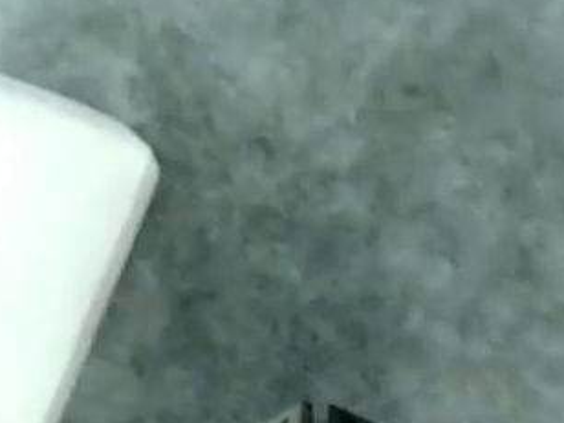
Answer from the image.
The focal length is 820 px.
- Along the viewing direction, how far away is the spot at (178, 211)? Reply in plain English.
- I'd say 121 mm.
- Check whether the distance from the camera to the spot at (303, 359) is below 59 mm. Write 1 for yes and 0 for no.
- 0
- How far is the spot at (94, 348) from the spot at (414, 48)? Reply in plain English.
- Straight line: 63 mm.
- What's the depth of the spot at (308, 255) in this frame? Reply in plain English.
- 122 mm, roughly.
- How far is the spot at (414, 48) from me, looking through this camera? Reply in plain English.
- About 121 mm from the camera.
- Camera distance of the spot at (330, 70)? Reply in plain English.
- Somewhere near 121 mm.
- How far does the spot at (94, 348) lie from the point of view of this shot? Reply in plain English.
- Its depth is about 122 mm.
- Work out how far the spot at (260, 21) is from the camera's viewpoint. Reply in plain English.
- Depth: 120 mm.
